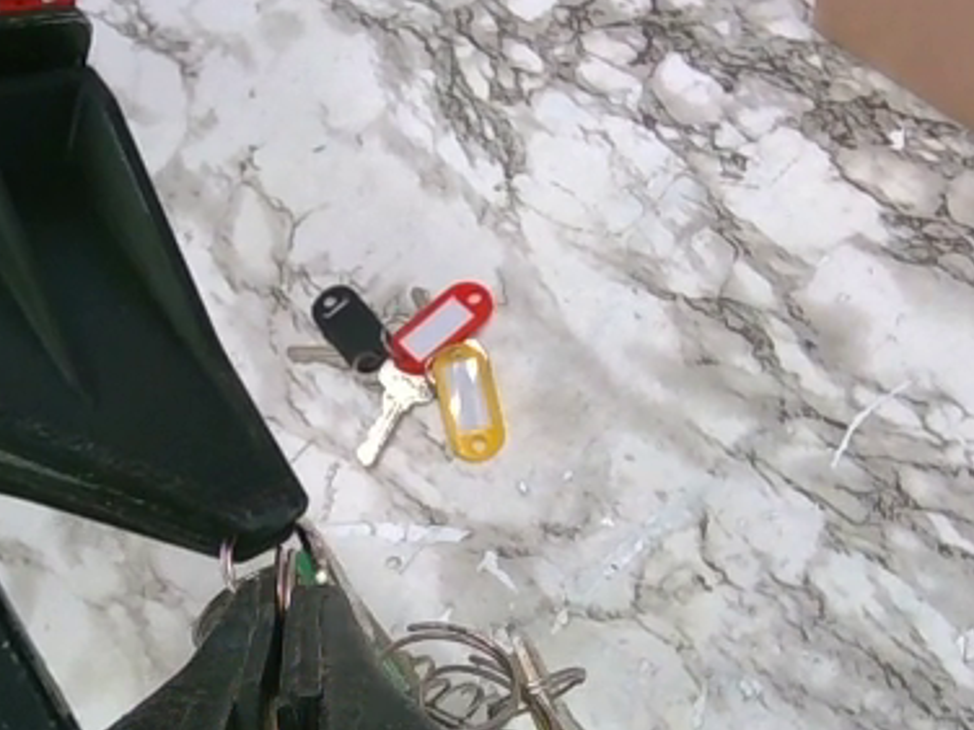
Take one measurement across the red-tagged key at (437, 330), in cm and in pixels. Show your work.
Real size ≈ 4.9 cm
Edge pixels: (397, 364), (486, 289)
Size in the image = sqrt((486 - 397)^2 + (364 - 289)^2) = 116 px
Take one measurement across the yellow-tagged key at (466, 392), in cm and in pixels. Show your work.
Real size ≈ 4.8 cm
Edge pixels: (455, 345), (482, 458)
Size in the image = sqrt((482 - 455)^2 + (458 - 345)^2) = 116 px
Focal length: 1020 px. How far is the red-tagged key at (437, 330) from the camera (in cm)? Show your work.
Distance = focal length * real size / size in the image = 1020 * 4.9 / 116 = 43.1 cm
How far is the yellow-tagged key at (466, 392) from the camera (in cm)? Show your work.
Distance = focal length * real size / size in the image = 1020 * 4.8 / 116 = 42.2 cm
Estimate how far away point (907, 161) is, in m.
0.380
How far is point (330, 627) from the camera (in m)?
0.121
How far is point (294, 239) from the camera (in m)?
0.468
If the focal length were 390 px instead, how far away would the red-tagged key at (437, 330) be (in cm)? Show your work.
Distance = focal length * real size / size in the image = 390 * 4.9 / 116 = 16.5 cm
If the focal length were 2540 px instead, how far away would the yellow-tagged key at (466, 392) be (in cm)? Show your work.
Distance = focal length * real size / size in the image = 2540 * 4.8 / 116 = 105.1 cm
